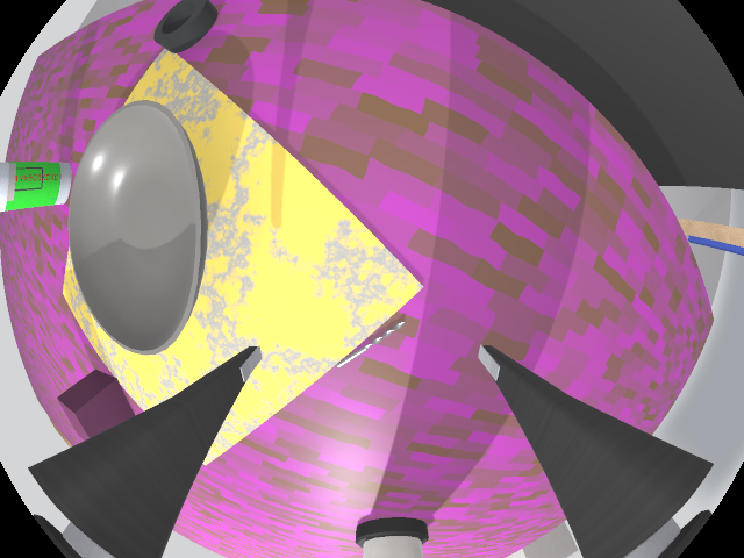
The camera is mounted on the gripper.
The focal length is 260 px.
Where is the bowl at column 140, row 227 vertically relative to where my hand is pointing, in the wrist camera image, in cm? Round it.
up by 7 centimeters
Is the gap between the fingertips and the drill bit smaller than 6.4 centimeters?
yes
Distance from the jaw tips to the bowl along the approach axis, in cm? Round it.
3 centimeters
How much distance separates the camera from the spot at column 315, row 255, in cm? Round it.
13 centimeters
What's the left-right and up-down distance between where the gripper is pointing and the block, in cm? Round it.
left by 27 centimeters / down by 10 centimeters
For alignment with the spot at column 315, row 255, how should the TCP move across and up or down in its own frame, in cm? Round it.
left by 3 centimeters / up by 4 centimeters
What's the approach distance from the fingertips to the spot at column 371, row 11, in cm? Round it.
3 centimeters
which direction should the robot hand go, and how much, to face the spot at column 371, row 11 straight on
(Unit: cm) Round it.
right by 0 centimeters / up by 20 centimeters
